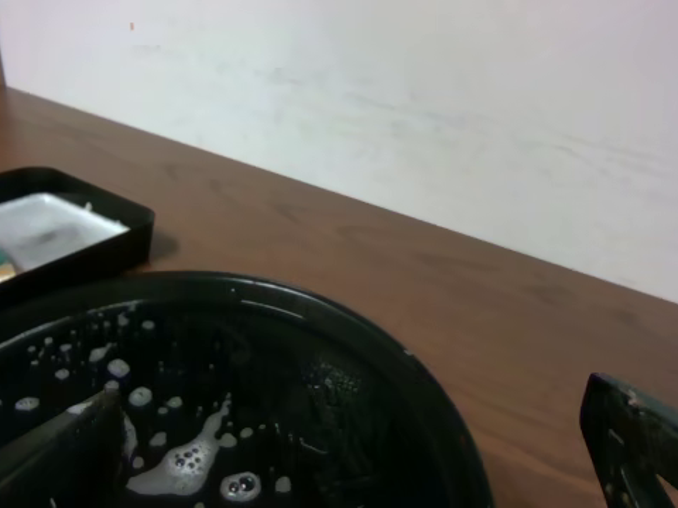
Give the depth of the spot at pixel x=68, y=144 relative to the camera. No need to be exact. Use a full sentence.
The spot at pixel x=68, y=144 has a depth from the camera of 693 mm.
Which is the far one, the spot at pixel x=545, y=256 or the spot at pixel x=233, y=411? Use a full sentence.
Out of the spot at pixel x=545, y=256 and the spot at pixel x=233, y=411, the one further from the camera is the spot at pixel x=545, y=256.
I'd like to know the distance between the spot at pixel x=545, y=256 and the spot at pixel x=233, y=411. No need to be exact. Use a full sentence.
The spot at pixel x=545, y=256 and the spot at pixel x=233, y=411 are 466 mm apart.
